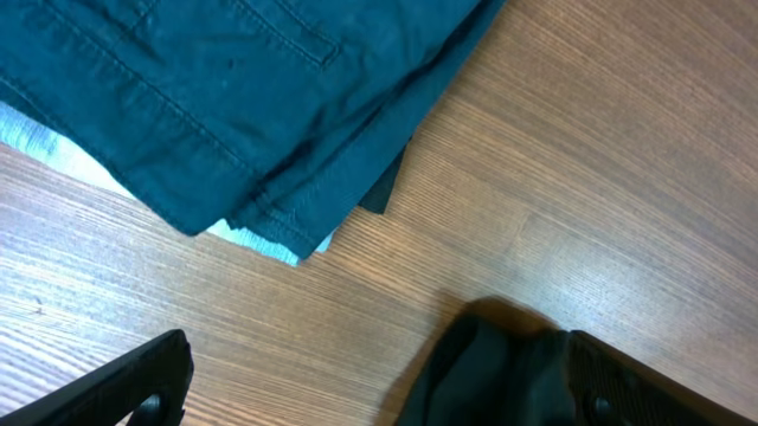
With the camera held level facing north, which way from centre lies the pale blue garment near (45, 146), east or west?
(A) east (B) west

(B) west

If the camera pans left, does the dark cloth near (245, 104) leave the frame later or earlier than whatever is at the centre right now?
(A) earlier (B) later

(B) later

